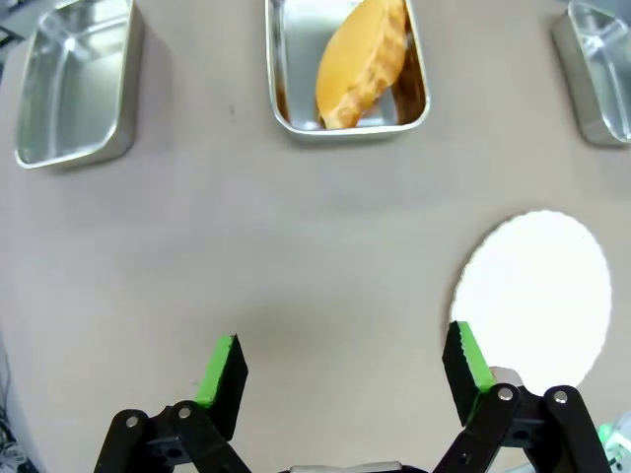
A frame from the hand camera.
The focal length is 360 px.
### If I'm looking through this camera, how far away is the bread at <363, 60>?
254 mm

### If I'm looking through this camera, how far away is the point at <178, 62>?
306 mm

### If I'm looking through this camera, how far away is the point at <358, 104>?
266 mm

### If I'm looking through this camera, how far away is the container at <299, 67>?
309 mm

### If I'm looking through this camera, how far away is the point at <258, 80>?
311 mm

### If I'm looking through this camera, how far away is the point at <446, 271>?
320 mm

